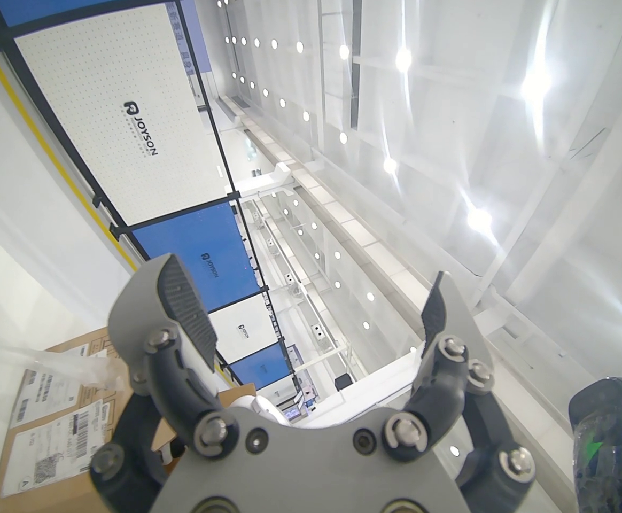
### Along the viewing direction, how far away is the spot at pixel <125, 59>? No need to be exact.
5 feet

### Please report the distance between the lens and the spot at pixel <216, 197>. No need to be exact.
8 feet

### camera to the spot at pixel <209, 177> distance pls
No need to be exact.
8 feet

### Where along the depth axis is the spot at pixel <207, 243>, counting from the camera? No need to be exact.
9 feet

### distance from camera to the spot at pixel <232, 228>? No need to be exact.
9 feet

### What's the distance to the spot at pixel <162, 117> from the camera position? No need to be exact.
6 feet

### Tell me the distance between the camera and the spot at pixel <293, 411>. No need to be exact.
22 feet

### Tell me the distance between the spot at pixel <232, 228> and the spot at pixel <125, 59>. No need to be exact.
5 feet

